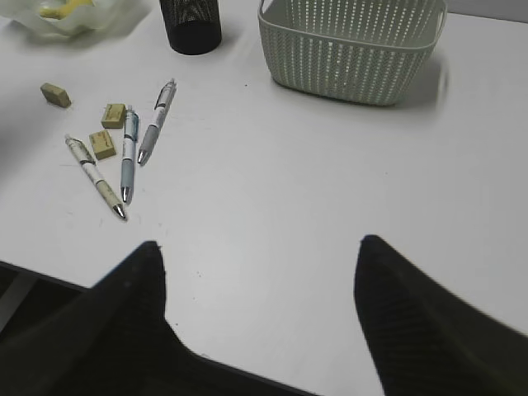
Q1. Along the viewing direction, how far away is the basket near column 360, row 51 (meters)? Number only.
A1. 0.433

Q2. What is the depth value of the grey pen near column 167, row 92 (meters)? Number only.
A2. 0.513

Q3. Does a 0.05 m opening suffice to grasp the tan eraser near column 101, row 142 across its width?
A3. Yep.

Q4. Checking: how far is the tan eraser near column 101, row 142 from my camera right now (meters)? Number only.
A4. 0.454

